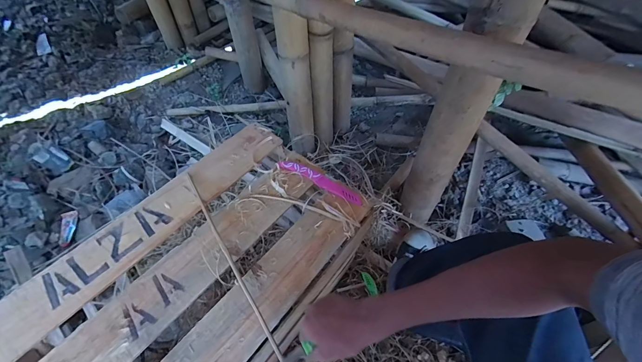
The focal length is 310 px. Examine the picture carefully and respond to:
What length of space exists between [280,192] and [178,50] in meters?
1.269

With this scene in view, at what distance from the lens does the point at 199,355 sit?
1.487 feet

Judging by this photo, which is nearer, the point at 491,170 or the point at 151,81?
the point at 491,170

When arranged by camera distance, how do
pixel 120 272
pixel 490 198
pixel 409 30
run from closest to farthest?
pixel 409 30
pixel 120 272
pixel 490 198

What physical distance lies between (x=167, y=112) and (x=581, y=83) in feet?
4.400

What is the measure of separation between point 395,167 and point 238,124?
649 millimetres

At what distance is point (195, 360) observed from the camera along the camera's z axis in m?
0.449

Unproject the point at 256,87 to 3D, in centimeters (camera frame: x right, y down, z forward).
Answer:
(-28.4, -40.9, 137.3)

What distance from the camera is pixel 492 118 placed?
1.150 m

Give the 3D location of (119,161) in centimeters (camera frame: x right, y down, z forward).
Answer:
(-73.7, -7.1, 114.6)

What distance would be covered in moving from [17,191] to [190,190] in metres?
0.879

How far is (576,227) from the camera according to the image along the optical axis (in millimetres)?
987

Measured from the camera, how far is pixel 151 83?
137.2cm

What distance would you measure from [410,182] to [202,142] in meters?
0.672

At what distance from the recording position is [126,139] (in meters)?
1.213

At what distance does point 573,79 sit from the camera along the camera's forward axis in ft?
1.154

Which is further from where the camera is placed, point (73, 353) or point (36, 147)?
point (36, 147)

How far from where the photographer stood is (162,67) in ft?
4.622

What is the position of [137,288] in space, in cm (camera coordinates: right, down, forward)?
(-28.9, 16.9, 49.3)

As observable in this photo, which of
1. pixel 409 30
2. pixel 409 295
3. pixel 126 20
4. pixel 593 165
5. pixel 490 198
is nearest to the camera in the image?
pixel 409 295

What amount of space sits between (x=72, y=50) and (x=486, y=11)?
69.63 inches

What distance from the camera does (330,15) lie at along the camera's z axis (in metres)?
0.567
